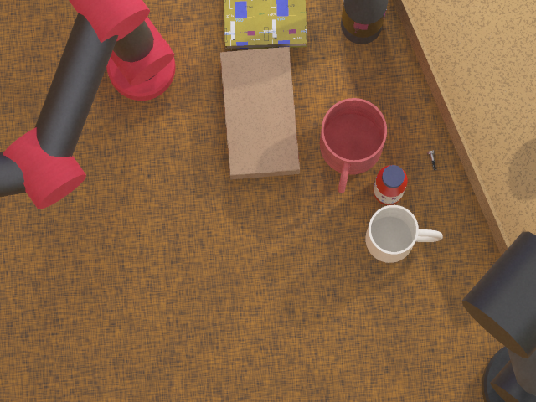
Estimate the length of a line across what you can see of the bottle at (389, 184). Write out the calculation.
True size: about 4.3 cm
Edge pixels: (375, 180), (405, 190)
Apparent size = sqrt((405 - 375)^2 + (190 - 180)^2) = 32 px
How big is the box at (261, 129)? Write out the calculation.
True size: about 18.3 cm
Edge pixels: (254, 49), (265, 176)
Apparent size = sqrt((265 - 254)^2 + (176 - 49)^2) = 127 px
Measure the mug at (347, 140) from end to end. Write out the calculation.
True size: about 10.4 cm
Edge pixels: (325, 160), (380, 111)
Apparent size = sqrt((380 - 325)^2 + (160 - 111)^2) = 74 px
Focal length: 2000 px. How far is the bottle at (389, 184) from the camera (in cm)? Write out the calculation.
Distance from the camera = focal length * true size / apparent size = 2000 * 4.3 / 32 = 268.8 cm
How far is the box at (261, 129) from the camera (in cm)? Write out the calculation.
Distance from the camera = focal length * true size / apparent size = 2000 * 18.3 / 127 = 288.2 cm
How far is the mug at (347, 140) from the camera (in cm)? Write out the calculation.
Distance from the camera = focal length * true size / apparent size = 2000 * 10.4 / 74 = 281.1 cm
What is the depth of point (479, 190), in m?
2.794
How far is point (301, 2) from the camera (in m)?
2.863
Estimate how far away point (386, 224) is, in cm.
283.0
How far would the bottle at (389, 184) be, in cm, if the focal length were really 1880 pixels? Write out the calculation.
Distance from the camera = focal length * true size / apparent size = 1880 * 4.3 / 32 = 252.6 cm
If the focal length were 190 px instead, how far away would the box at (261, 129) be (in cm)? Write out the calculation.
Distance from the camera = focal length * true size / apparent size = 190 * 18.3 / 127 = 27.4 cm
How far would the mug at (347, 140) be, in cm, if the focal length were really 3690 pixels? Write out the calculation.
Distance from the camera = focal length * true size / apparent size = 3690 * 10.4 / 74 = 518.6 cm
